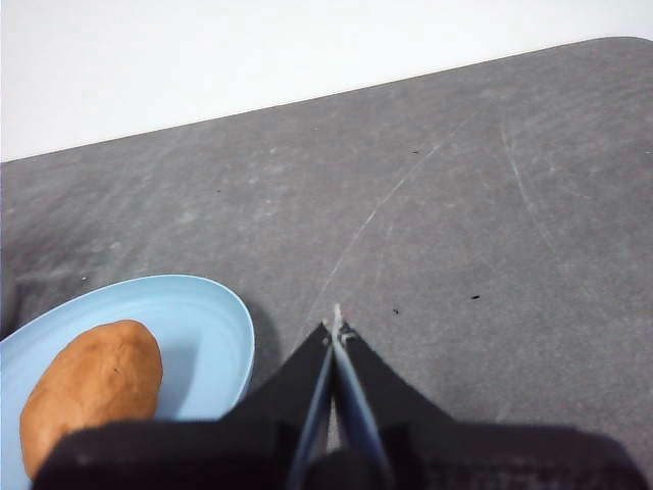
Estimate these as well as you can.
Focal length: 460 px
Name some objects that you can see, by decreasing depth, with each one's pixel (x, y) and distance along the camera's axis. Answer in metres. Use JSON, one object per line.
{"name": "light blue plate", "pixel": [203, 333], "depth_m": 0.320}
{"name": "brown potato", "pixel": [107, 373], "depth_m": 0.237}

